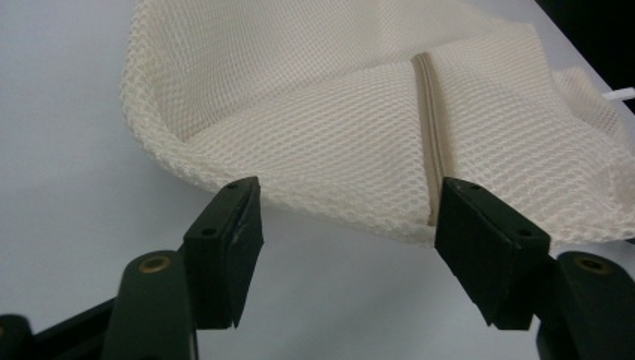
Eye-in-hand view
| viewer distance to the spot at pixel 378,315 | 19 centimetres |
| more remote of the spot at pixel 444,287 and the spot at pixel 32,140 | the spot at pixel 444,287 |
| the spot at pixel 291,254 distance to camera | 19 centimetres |
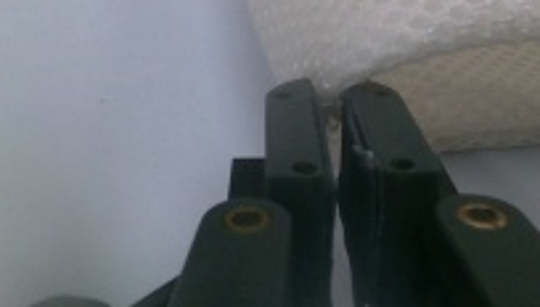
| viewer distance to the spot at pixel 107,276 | 13 centimetres |
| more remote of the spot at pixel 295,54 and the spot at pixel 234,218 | the spot at pixel 295,54 |
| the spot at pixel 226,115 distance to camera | 14 centimetres |
